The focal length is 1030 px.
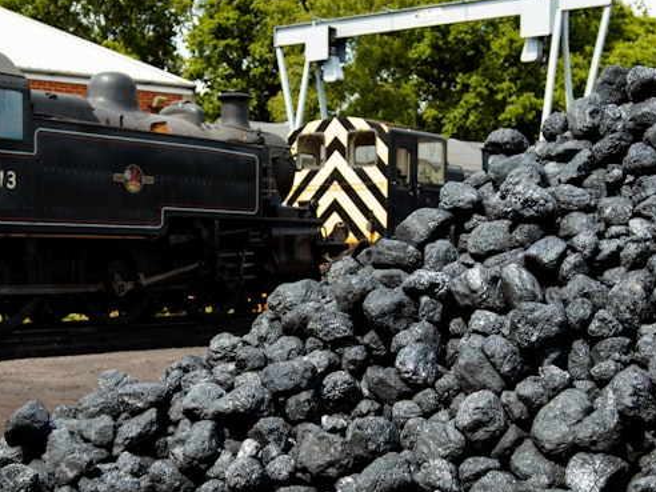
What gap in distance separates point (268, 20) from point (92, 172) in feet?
96.9

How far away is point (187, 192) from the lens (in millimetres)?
14406

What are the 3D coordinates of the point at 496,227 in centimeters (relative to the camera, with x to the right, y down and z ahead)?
(88, -9, 545)

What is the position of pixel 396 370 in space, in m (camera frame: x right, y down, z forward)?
(0.33, 0.59, 4.93)

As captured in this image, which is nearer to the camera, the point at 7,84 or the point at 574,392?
the point at 574,392

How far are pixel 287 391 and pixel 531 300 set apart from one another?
124 cm

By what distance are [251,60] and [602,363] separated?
127ft

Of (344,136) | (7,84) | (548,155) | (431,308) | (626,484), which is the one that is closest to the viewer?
(626,484)

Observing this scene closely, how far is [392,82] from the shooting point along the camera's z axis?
37795mm

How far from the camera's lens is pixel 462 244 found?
563cm

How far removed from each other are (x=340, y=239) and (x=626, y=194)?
12244mm

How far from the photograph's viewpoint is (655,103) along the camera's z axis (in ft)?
19.1

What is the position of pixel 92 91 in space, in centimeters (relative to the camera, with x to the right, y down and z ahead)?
(-343, -225, 1503)

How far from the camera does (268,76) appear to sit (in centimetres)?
4140

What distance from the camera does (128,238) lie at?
44.7ft

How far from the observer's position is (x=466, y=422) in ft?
14.7

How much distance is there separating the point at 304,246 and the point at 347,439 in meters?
12.0

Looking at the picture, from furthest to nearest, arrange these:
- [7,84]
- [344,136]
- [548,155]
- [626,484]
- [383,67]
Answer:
[383,67] → [344,136] → [7,84] → [548,155] → [626,484]

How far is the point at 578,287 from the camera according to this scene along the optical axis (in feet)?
16.3

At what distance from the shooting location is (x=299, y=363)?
4816 millimetres

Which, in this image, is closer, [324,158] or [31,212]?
[31,212]

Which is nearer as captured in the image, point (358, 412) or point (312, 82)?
point (358, 412)

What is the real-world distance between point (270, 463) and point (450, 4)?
621 inches
